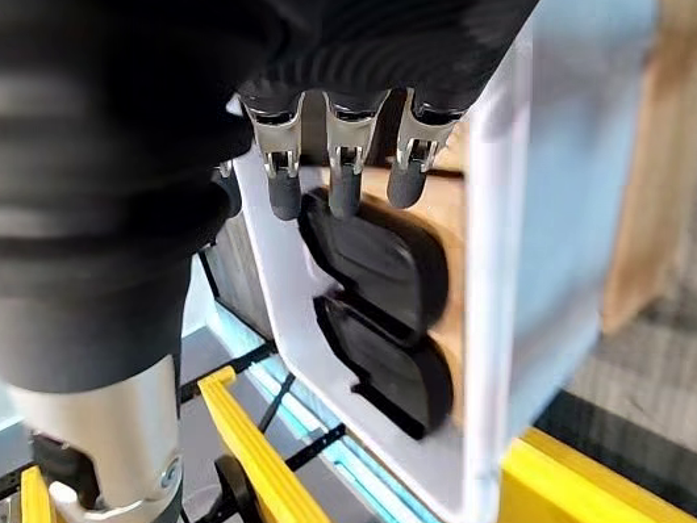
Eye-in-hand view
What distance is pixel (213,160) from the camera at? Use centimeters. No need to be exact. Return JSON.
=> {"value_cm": 6}
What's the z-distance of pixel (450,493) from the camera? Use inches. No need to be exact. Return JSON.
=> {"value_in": 17}
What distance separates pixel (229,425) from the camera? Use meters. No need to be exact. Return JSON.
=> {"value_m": 0.75}
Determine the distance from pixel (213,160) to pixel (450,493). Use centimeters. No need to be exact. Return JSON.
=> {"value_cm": 48}
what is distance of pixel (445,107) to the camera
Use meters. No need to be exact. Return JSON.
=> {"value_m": 0.11}
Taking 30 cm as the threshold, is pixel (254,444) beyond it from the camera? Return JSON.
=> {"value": true}
